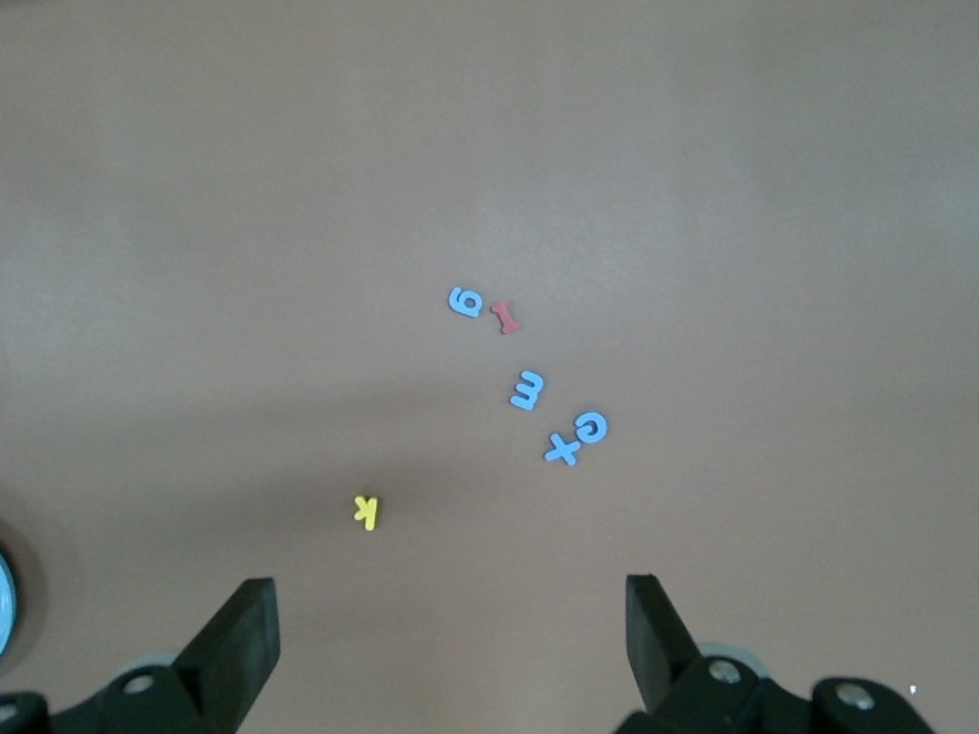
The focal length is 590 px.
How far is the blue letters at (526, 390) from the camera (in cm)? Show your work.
Actual size ≈ 4.1 cm
Edge pixels: (520, 409), (534, 371)
Apparent size = √((534 − 520)² + (409 − 371)²) = 40 px
Depth = focal length × actual size ÷ apparent size = 590 × 4.1 ÷ 40 = 60.5 cm
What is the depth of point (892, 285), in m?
0.614
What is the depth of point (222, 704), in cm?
12.0
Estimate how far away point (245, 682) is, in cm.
13.0
